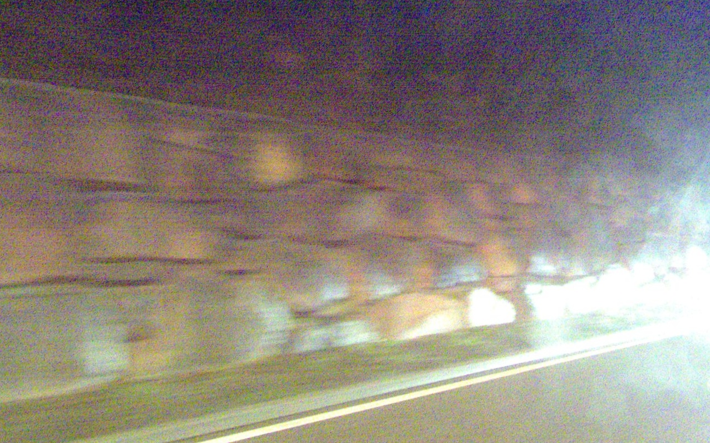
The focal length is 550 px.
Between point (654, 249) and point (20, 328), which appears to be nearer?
point (20, 328)

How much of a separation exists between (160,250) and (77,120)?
127 centimetres

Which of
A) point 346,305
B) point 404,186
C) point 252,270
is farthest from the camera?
point 404,186

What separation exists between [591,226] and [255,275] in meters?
6.22

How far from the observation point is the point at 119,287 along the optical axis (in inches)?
201

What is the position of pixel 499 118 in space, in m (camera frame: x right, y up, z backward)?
(4.05, 2.77, -15.20)

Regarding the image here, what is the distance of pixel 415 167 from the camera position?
23.9ft

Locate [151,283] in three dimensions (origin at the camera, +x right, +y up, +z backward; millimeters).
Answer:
(-1861, -553, -5267)

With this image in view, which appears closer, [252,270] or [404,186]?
[252,270]

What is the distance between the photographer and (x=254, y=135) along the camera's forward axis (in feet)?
19.5

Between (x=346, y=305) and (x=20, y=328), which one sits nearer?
(x=20, y=328)

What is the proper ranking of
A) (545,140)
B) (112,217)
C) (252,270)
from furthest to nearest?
(545,140) → (252,270) → (112,217)

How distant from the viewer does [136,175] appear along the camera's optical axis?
5.22m

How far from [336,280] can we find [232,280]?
1185 millimetres

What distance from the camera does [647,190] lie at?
35.2 feet

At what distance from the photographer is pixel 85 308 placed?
4.78 meters

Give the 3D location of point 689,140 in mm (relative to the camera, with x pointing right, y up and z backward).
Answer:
(12196, 2849, -19249)

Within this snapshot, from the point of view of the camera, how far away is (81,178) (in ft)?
16.3

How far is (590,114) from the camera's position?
51.7ft

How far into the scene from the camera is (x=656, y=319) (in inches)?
338

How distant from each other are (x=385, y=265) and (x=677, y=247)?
787cm

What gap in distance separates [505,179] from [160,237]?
16.8ft

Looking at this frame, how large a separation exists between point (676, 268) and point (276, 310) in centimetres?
946
